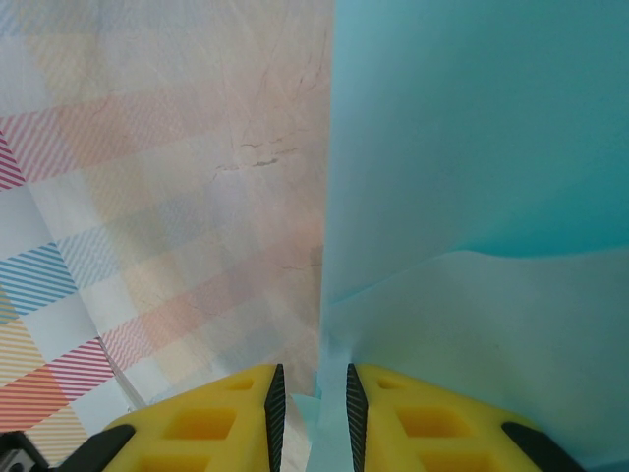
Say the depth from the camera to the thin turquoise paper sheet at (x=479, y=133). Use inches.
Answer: The thin turquoise paper sheet at (x=479, y=133) sits about 2.0 inches away.
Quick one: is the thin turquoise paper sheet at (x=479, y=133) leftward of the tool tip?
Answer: no
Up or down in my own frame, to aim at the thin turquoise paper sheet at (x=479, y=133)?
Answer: Nudge it up.
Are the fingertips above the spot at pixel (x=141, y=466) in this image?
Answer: Yes.
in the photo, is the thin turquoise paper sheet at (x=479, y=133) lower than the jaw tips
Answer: No.
